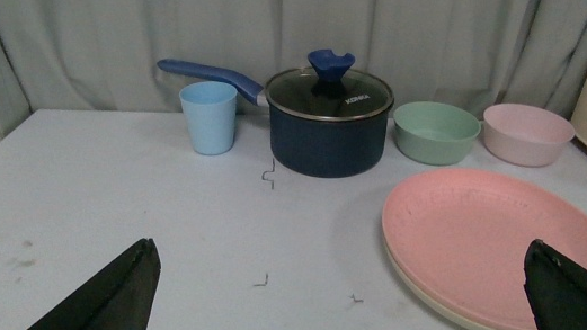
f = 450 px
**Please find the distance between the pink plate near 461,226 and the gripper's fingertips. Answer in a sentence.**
It's 43.4 centimetres.

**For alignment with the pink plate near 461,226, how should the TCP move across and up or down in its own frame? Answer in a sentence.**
It's 17.8 centimetres to the right and 25.2 centimetres down in the gripper's frame.

